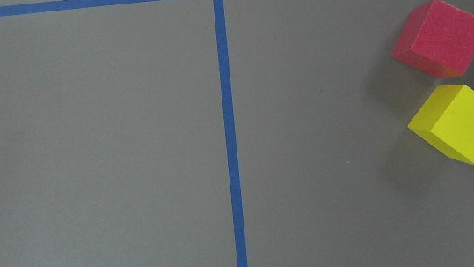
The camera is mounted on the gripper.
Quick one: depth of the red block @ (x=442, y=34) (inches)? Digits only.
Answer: 13.5
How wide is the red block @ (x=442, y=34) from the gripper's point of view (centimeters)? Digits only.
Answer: 6.3
